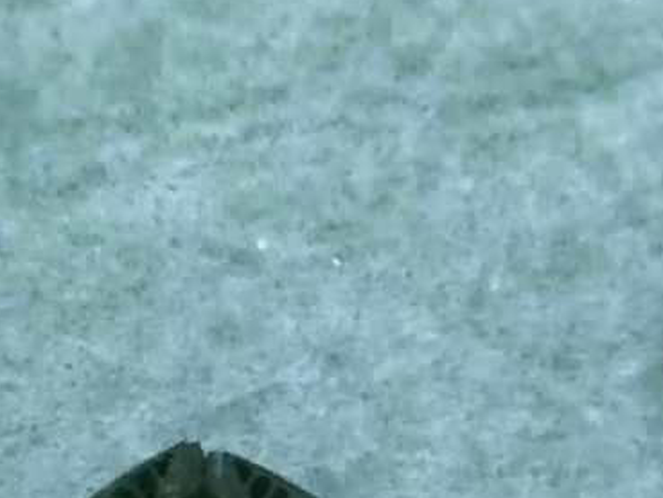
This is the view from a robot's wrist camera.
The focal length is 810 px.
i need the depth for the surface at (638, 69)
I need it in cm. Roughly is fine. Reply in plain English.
The surface at (638, 69) sits 13 cm from the camera.

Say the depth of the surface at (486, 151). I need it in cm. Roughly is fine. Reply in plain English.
The camera is separated from the surface at (486, 151) by 13 cm.

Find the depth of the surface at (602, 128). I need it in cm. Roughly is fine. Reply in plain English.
The surface at (602, 128) has a depth from the camera of 13 cm.

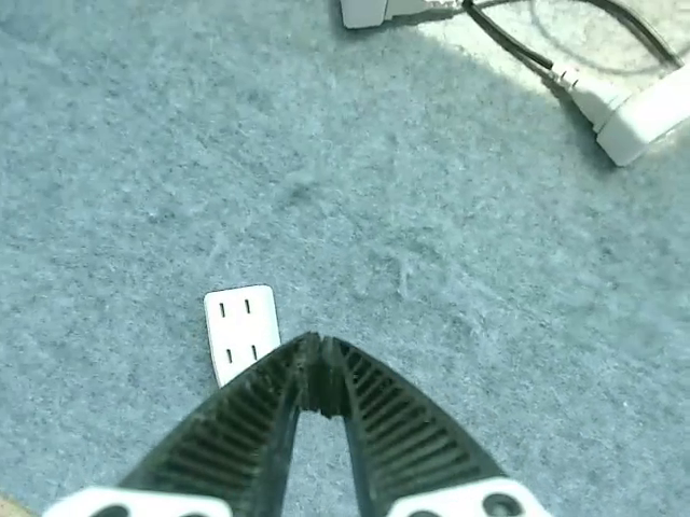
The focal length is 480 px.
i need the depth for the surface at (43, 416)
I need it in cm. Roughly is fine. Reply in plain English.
The surface at (43, 416) sits 25 cm from the camera.

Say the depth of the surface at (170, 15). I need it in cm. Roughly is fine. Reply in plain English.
The camera is separated from the surface at (170, 15) by 26 cm.

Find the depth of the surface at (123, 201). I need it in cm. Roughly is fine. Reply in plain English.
The surface at (123, 201) has a depth from the camera of 25 cm.

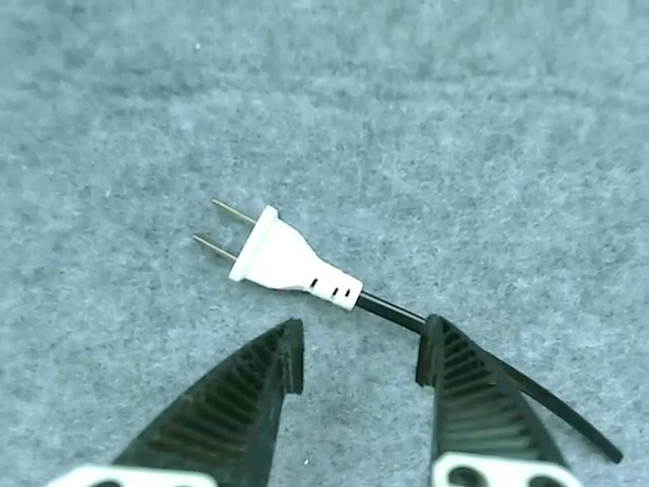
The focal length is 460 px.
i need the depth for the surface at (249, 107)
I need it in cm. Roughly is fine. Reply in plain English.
The surface at (249, 107) sits 14 cm from the camera.

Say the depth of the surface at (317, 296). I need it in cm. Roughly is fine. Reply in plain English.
The camera is separated from the surface at (317, 296) by 15 cm.

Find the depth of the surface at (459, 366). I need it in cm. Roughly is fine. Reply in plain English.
The surface at (459, 366) has a depth from the camera of 10 cm.

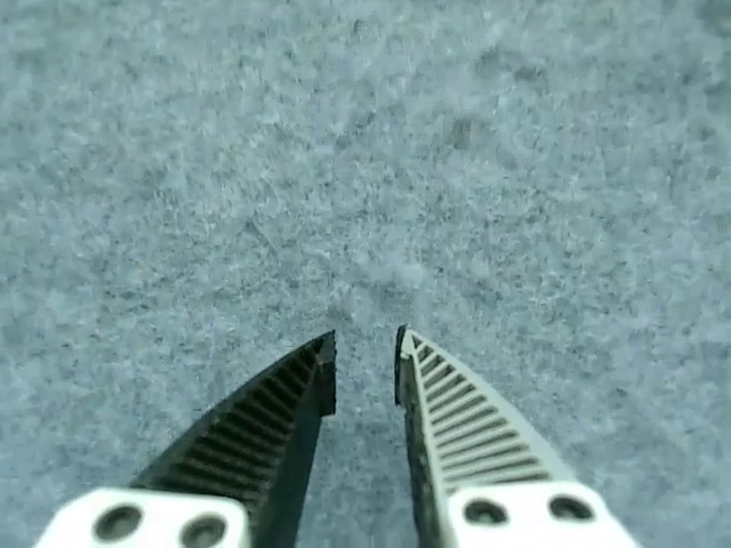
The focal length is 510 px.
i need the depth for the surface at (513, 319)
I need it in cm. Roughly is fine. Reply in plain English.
The surface at (513, 319) sits 14 cm from the camera.

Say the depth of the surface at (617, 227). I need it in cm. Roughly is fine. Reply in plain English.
The camera is separated from the surface at (617, 227) by 14 cm.

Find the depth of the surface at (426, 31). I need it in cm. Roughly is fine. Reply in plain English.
The surface at (426, 31) has a depth from the camera of 15 cm.

